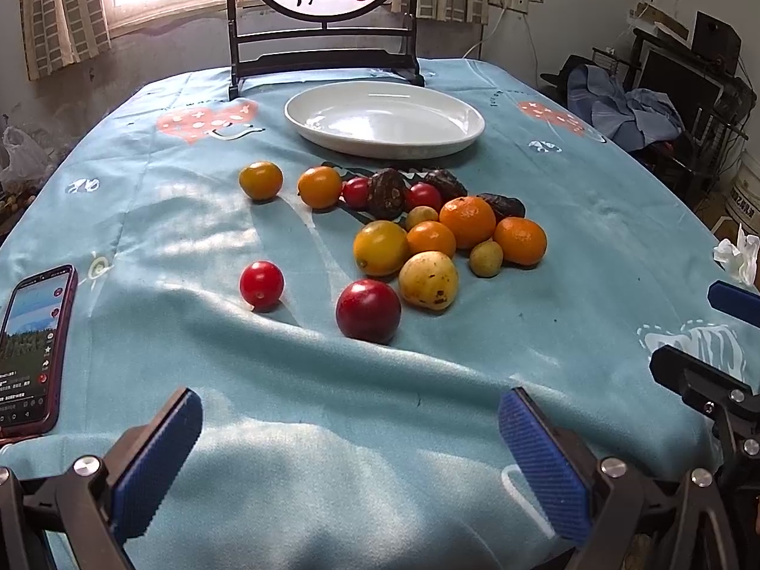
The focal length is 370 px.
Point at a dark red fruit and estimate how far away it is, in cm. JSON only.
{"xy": [370, 306], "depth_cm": 20.6}
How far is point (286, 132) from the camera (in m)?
0.440
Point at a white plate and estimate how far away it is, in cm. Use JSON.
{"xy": [373, 119], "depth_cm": 46.8}
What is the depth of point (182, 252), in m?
0.280
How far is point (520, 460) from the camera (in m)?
0.092
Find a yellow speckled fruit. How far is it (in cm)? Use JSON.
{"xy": [429, 277], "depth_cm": 22.3}
